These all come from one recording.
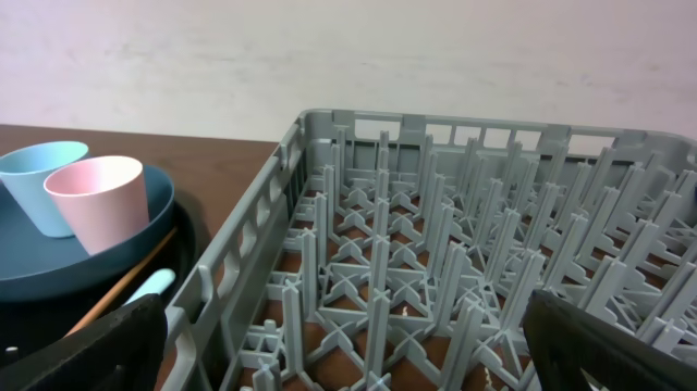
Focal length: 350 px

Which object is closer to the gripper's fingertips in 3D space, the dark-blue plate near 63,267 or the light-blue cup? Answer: The dark-blue plate.
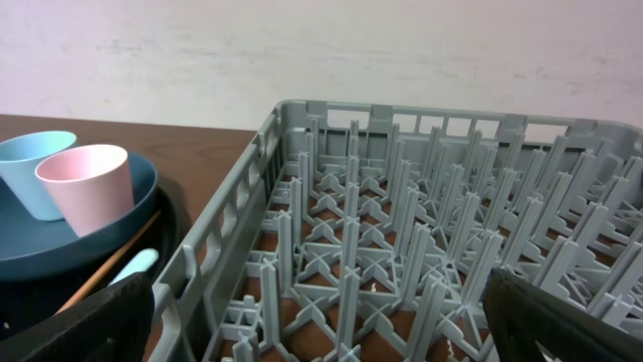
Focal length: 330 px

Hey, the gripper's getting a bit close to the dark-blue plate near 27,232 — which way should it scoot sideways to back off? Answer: Right.
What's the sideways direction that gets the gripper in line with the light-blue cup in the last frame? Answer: Left.
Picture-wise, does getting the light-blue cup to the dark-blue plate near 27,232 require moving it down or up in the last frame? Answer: Down.
